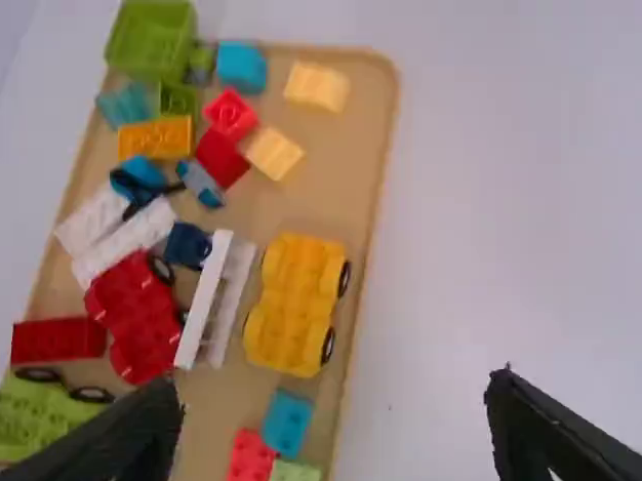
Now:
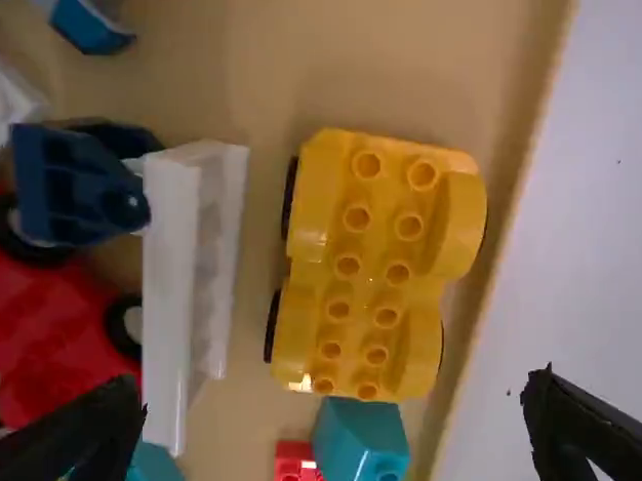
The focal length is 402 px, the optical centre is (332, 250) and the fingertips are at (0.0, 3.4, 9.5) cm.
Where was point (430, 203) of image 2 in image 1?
[321, 262]
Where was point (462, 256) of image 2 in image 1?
[330, 285]
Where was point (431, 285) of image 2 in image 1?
[322, 303]
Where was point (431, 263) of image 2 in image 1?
[319, 289]
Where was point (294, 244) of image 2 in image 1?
[264, 275]
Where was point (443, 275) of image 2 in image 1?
[326, 298]
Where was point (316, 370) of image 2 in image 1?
[267, 347]
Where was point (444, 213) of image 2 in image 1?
[325, 265]
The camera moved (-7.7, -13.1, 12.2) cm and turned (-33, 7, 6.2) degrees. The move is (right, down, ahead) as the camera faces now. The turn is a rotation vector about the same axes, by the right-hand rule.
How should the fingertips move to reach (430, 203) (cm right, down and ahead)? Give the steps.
In image 1: (321, 262)
Lens distortion: small
Without the rotation = (321, 262) rotated by (33, -7, -6.2) degrees = (251, 9)
Disparity in y = 9 - 203 = -194 px
Pixels from centre = 9 - 250 = -241 px
Depth = (focal length · move down - pixels from centre · move ahead) / disparity = (402 · (-13.1) - (-241) · 12.2) / (-194) = (-5266.2 - (-2940.2)) / (-194) = -2326 / (-194) = 12.0 cm
Right of the camera = (x - centre x) · depth / focal length = (430 - 332) · 12.0 / 402 = 2.9 cm
Down from the camera = (y - centre y) · depth / focal length = (203 - 250) · 12.0 / 402 = -1.4 cm
Offset = (right, down, depth) - fingertips = (2.9, -1.4, 12.0) - (0.0, 3.4, 9.5) = (2.9, -4.8, 2.5) cm
Between the fingers? no
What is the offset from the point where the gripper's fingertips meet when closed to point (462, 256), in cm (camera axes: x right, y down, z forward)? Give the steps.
In image 1: (330, 285)
Lens distortion: small
Without the rotation = (330, 285) rotated by (33, -7, -6.2) degrees = (266, 39)
Disparity in y = 39 - 256 = -217 px
Pixels from centre = 39 - 250 = -211 px
Depth = (focal length · move down - pixels from centre · move ahead) / disparity = (402 · (-13.1) - (-211) · 12.2) / (-217) = (-5266.2 - (-2574.2)) / (-217) = -2692 / (-217) = 12.4 cm
Right of the camera = (x - centre x) · depth / focal length = (462 - 332) · 12.4 / 402 = 4.0 cm
Down from the camera = (y - centre y) · depth / focal length = (256 - 250) · 12.4 / 402 = 0.2 cm
Offset = (right, down, depth) - fingertips = (4.0, 0.2, 12.4) - (0.0, 3.4, 9.5) = (4.0, -3.2, 2.9) cm
Between the fingers? no
